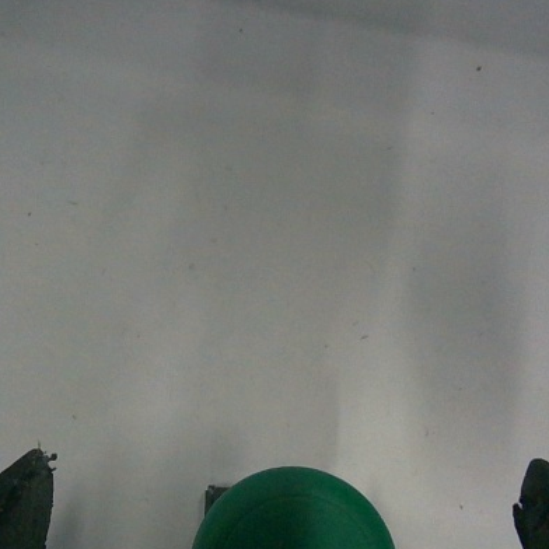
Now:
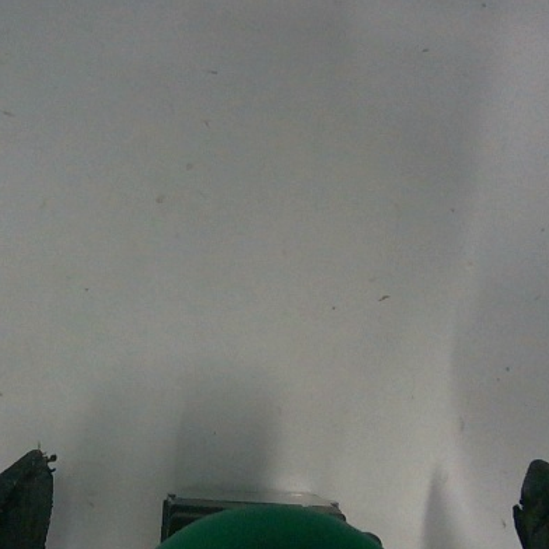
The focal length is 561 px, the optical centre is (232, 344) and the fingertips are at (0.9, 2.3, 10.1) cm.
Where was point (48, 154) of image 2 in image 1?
[105, 233]
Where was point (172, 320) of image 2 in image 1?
[204, 358]
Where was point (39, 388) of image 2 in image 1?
[104, 413]
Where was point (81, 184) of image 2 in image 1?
[132, 255]
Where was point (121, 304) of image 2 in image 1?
[164, 347]
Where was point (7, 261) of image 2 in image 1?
[77, 315]
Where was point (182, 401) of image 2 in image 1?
[213, 420]
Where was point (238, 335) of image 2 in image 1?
[254, 368]
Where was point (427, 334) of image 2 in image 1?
[398, 363]
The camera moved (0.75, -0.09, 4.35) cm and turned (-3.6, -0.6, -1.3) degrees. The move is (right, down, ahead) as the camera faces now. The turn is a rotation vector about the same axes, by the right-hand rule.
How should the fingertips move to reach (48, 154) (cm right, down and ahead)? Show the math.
Match in image 1: (105, 233)
Lens distortion: small
Without the rotation = (105, 233) rotated by (3.6, 0.6, 1.3) degrees = (112, 193)
Parallax in x = 112 - 48 = 64 px
Pixels from centre = 112 - 232 = -120 px
Depth = (focal length * move right - pixels from centre * move ahead) / parallax = (561 * 0.75 - (-120) * 4.35) / 64 = (420.75 - (-522)) / 64 = 942.75 / 64 = 14.7 cm
Right of the camera = (x - centre x) * depth / focal length = (48 - 232) * 14.7 / 561 = -4.8 cm
Down from the camera = (y - centre y) * depth / focal length = (154 - 344) * 14.7 / 561 = -5.0 cm
From the fingertips = (right, down, depth) - fingertips = (-4.8, -5.0, 14.7) - (0.9, 2.3, 10.1) = (-5.7, -7.3, 4.6) cm
Between the fingers? no
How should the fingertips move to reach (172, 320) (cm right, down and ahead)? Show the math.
Match in image 1: (204, 358)
Lens distortion: small
Without the rotation = (204, 358) rotated by (3.6, 0.6, 1.3) degrees = (210, 322)
Parallax in x = 210 - 172 = 38 px
Pixels from centre = 210 - 232 = -22 px
Depth = (focal length * move right - pixels from centre * move ahead) / parallax = (561 * 0.75 - (-22) * 4.35) / 38 = (420.75 - (-95.7)) / 38 = 516.45 / 38 = 13.6 cm
Right of the camera = (x - centre x) * depth / focal length = (172 - 232) * 13.6 / 561 = -1.5 cm
Down from the camera = (y - centre y) * depth / focal length = (320 - 344) * 13.6 / 561 = -0.6 cm
From the fingertips = (right, down, depth) - fingertips = (-1.5, -0.6, 13.6) - (0.9, 2.3, 10.1) = (-2.4, -2.9, 3.5) cm
Between the fingers? no
